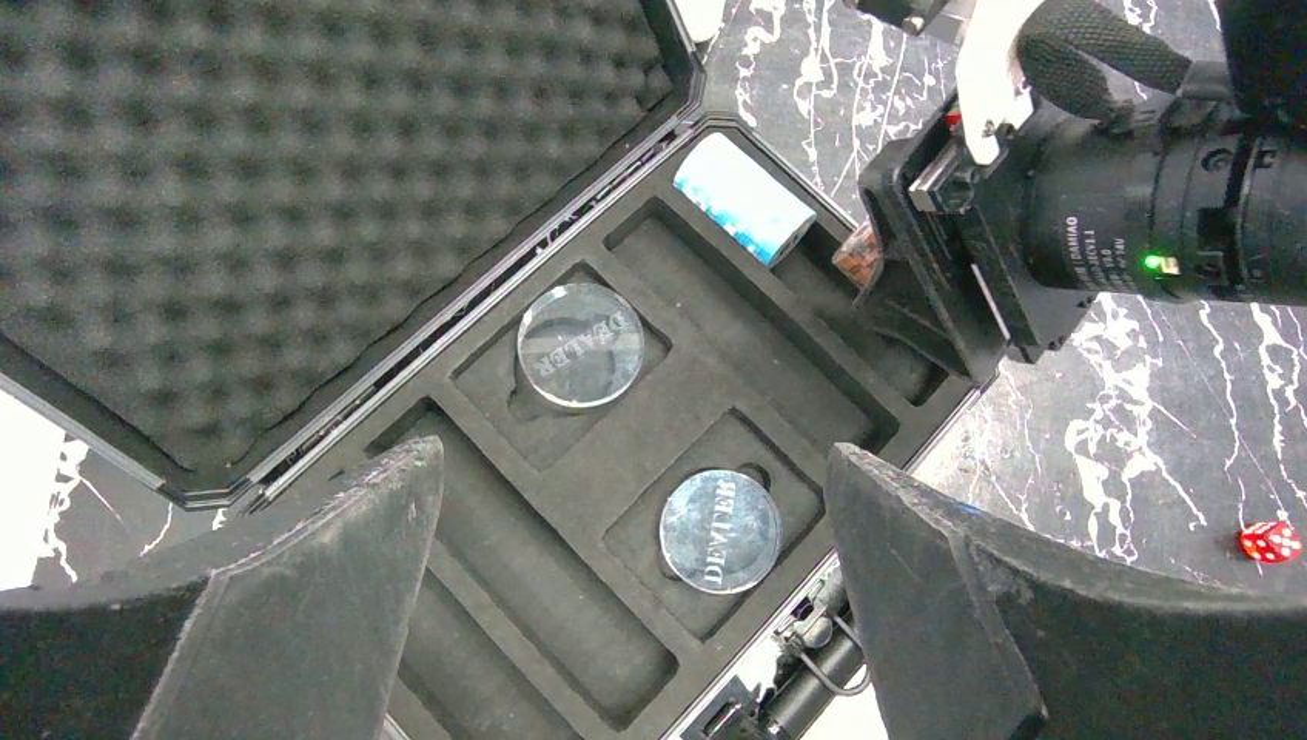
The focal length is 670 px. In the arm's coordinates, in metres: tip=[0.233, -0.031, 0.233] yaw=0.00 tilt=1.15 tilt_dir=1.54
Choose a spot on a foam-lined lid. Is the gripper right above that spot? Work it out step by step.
Foam-lined lid: at (284, 162)
Going straight down, the gripper lands at: (611, 510)
Error right in the image ≈ -0.144 m
Error up in the image ≈ 0.143 m
Image right, in the arm's axes = (cos(yaw), sin(yaw)) = (cos(0.00), sin(0.00)) = (1.000, 0.000)
Image up, in the arm's axes = (-sin(yaw), cos(yaw)) = (0.000, 1.000)
Move = error right * image right + error up * image up = -0.144 * (1.000, 0.000) + 0.143 * (0.000, 1.000) = (-0.144, 0.143) m
Goal = tip + move = (0.233, -0.031) + (-0.144, 0.143) = (0.089, 0.112) m
Length of the move = sqrt((-0.144)^2 + 0.143^2) = 0.203 m
Lined up (within 0.02 m)? 0.203 >= 0.02, so no
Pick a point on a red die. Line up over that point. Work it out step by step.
Red die: at (1267, 538)
Going straight down, the gripper lands at: (611, 510)
Error right in the image ≈ 0.371 m
Error up in the image ≈ -0.013 m
Image right, in the arm's axes = (cos(yaw), sin(yaw)) = (cos(0.00), sin(0.00)) = (1.000, 0.000)
Image up, in the arm's axes = (-sin(yaw), cos(yaw)) = (0.000, 1.000)
Move = error right * image right + error up * image up = 0.371 * (1.000, 0.000) + (-0.013) * (0.000, 1.000) = (0.371, -0.013) m
Goal = tip + move = (0.233, -0.031) + (0.371, -0.013) = (0.604, -0.044) m
Length of the move = sqrt(0.371^2 + (-0.013)^2) = 0.371 m
Lined up to begin with (within 0.02 m)? 0.371 >= 0.02, so no
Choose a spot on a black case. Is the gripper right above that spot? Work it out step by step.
Black case: at (205, 116)
Going straight down, the gripper lands at: (611, 510)
Error right in the image ≈ -0.167 m
Error up in the image ≈ 0.150 m
Image right, in the arm's axes = (cos(yaw), sin(yaw)) = (cos(0.00), sin(0.00)) = (1.000, 0.000)
Image up, in the arm's axes = (-sin(yaw), cos(yaw)) = (0.000, 1.000)
Move = error right * image right + error up * image up = -0.167 * (1.000, 0.000) + 0.150 * (0.000, 1.000) = (-0.167, 0.150) m
Goal = tip + move = (0.233, -0.031) + (-0.167, 0.150) = (0.066, 0.119) m
Length of the move = sqrt((-0.167)^2 + 0.150^2) = 0.224 m
Lined up (within 0.02 m)? 0.224 >= 0.02, so no
